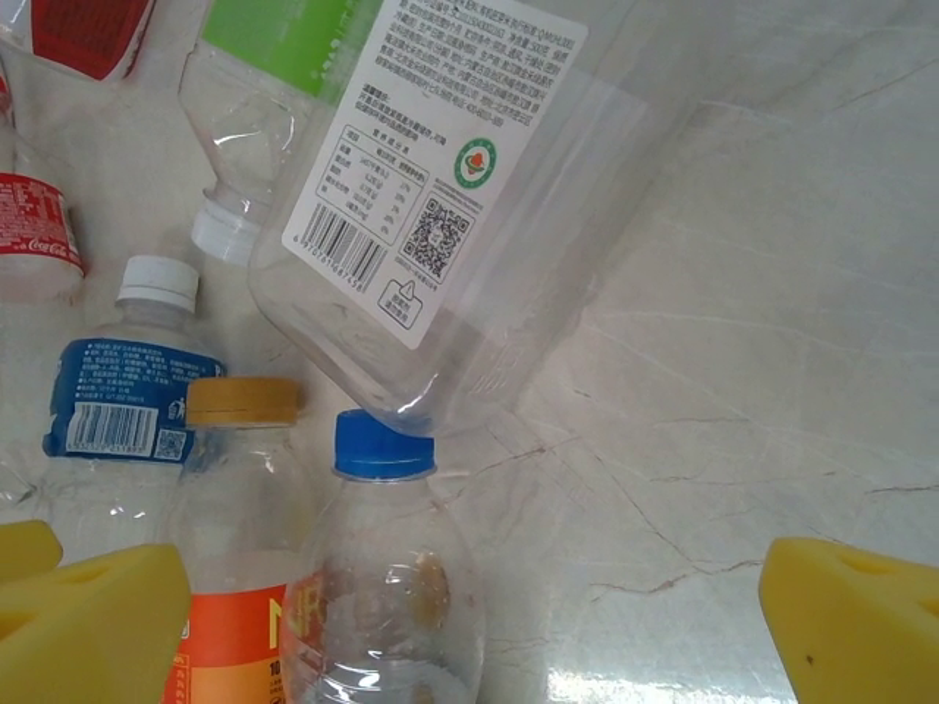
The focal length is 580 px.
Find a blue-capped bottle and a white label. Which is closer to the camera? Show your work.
Blue-capped bottle: pixel (383, 627), depth ≈ 17.4 cm
White label: pixel (455, 81), depth ≈ 14.3 cm
Compare the depths: 14.3 < 17.4
Closer to the camera: white label
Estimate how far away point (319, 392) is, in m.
0.238
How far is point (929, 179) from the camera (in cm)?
13.7
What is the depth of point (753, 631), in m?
0.157
